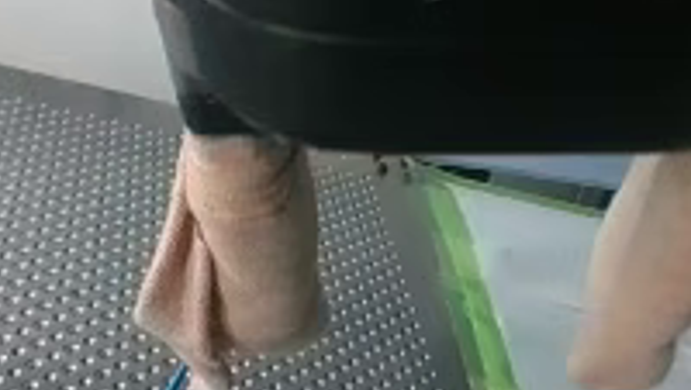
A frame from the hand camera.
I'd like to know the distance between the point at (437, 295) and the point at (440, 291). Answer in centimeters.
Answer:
1.0cm
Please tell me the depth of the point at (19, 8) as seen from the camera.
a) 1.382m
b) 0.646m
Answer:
a
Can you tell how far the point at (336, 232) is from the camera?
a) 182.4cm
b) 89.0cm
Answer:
b
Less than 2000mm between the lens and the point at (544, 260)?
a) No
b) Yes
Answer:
b
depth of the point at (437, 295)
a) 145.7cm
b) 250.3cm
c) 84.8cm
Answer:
c
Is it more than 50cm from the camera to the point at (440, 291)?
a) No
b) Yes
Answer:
b
